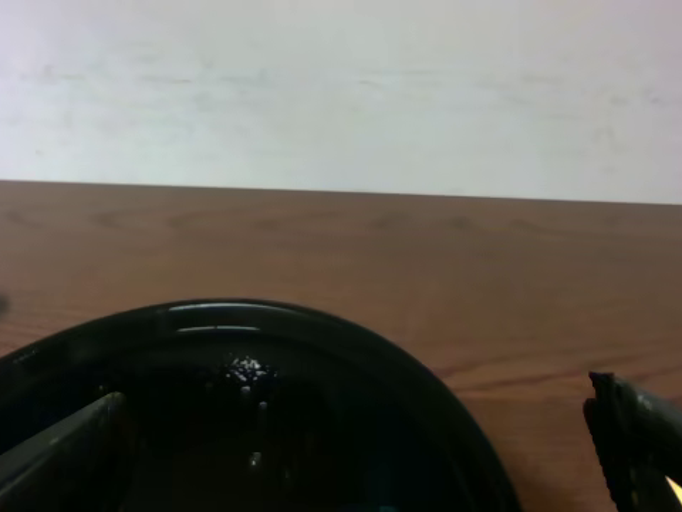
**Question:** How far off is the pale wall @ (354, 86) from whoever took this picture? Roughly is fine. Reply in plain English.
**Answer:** Roughly 56 cm from the viewpoint.

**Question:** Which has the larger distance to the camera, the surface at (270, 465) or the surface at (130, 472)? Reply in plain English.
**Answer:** The surface at (270, 465), by depth.

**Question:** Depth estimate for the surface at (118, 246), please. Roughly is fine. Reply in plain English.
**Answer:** Looks like 49 cm.

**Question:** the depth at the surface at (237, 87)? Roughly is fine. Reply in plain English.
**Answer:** Close to 56 cm.

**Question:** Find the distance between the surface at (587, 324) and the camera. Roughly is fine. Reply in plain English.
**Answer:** It's 39 cm away.

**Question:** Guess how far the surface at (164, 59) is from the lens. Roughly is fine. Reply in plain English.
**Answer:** Somewhere near 55 cm.

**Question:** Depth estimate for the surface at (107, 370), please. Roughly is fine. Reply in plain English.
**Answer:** It's about 33 cm away.

